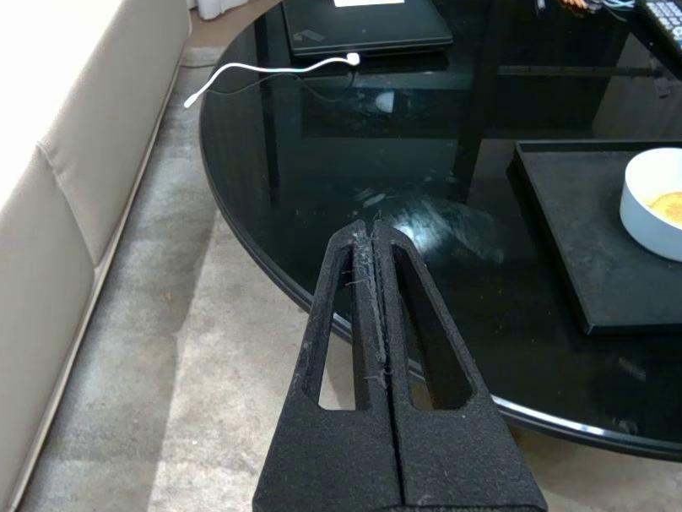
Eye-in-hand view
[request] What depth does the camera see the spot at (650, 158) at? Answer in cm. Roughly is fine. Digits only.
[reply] 55
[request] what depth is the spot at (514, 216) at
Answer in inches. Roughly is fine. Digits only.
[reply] 22
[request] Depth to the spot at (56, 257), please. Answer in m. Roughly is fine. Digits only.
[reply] 0.73
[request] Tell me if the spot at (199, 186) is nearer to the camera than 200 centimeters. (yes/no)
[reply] yes
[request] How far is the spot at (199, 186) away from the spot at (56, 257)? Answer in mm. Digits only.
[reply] 561
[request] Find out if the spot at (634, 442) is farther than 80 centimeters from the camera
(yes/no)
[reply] no
